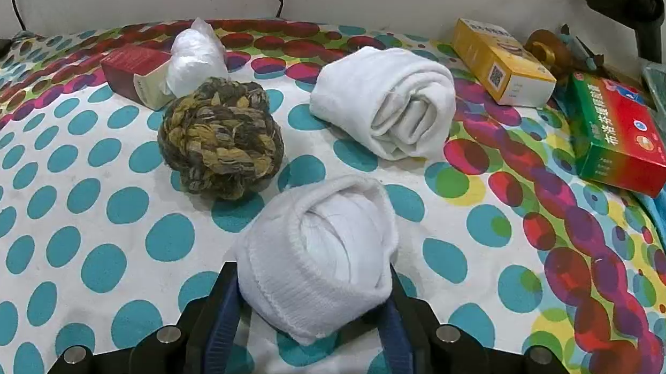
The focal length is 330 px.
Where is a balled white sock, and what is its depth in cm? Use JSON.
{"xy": [316, 258], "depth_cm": 8.6}
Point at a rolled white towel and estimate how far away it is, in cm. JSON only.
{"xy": [387, 102], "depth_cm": 14.0}
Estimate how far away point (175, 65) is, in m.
0.176
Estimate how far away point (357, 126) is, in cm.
15.1
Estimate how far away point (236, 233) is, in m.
0.141
